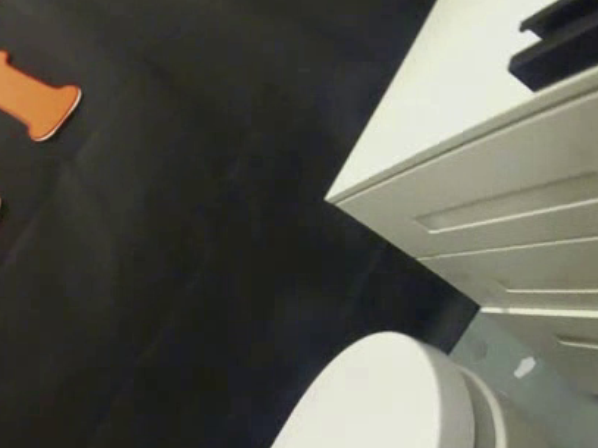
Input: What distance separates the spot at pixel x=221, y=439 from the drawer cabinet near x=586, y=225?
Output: 0.979 m
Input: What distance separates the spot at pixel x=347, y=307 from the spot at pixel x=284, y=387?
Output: 0.253 m
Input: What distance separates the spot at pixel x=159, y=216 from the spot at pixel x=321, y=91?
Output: 0.498 m
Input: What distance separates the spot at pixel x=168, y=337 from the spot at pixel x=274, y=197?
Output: 0.416 m
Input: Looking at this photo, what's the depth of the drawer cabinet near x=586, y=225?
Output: 0.285 m
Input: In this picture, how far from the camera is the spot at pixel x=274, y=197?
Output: 1.054 m
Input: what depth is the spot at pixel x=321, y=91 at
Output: 1.098 m
